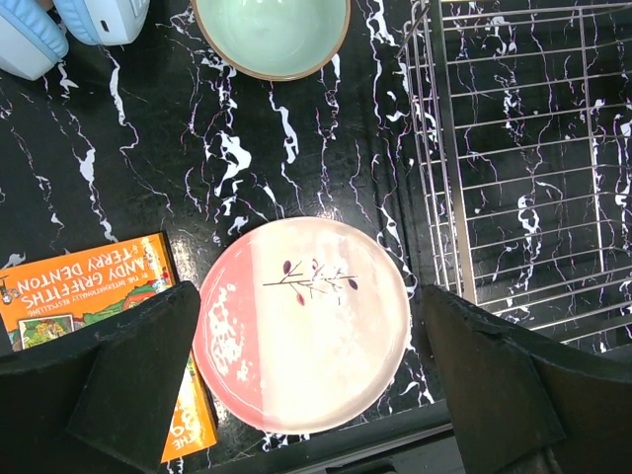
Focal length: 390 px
Question: From the camera's view, which side of the gripper is the orange book on, right or left?
(A) right (B) left
Answer: (B)

Question: From the camera's view, which way would the orange book have to be slid to move it toward the gripper, right or left?
(A) left (B) right
Answer: (B)

